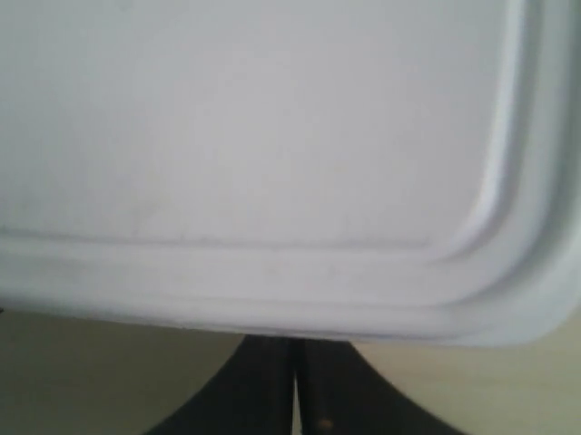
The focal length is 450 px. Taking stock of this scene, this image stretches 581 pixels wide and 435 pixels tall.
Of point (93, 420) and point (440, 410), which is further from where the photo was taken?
point (93, 420)

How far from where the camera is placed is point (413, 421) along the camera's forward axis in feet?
0.20

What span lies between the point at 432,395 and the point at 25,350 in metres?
0.14

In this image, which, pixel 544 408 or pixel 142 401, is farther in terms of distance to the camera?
pixel 142 401

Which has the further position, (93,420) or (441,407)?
(93,420)

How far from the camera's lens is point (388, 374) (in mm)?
128

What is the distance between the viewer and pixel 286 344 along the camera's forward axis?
0.09 m

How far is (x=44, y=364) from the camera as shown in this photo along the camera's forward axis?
0.545ft

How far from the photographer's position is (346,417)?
0.06m

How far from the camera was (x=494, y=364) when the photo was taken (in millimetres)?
121

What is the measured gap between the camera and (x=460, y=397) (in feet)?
0.40

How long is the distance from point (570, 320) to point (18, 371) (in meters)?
0.18

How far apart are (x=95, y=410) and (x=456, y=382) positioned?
0.396 ft

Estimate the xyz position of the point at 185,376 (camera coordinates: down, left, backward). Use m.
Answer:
(0.058, 0.034, -0.148)

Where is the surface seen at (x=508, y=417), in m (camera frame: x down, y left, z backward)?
(0.057, -0.058, -0.119)

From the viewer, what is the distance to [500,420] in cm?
11.9

